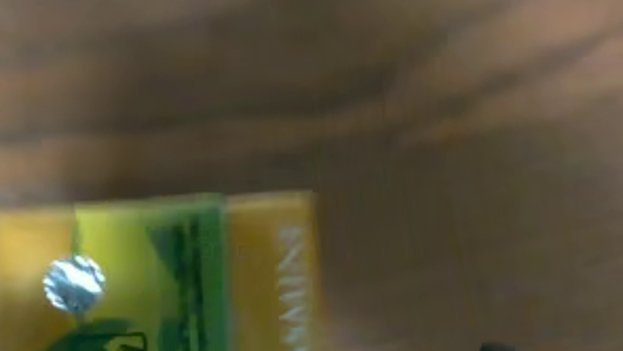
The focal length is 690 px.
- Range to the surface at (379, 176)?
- 222 mm
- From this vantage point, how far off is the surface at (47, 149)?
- 199 mm
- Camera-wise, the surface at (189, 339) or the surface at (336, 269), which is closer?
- the surface at (189, 339)
